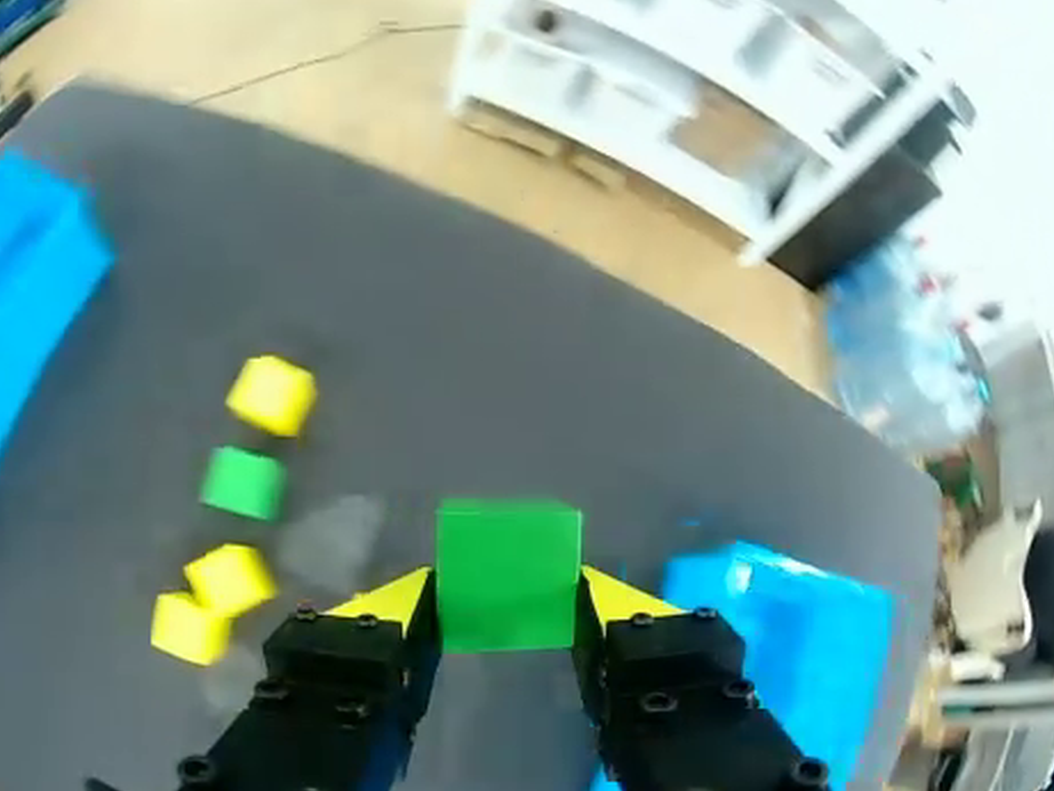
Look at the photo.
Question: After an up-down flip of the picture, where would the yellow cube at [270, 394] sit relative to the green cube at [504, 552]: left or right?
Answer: Left.

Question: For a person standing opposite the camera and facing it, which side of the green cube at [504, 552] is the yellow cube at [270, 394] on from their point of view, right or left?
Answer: Right.

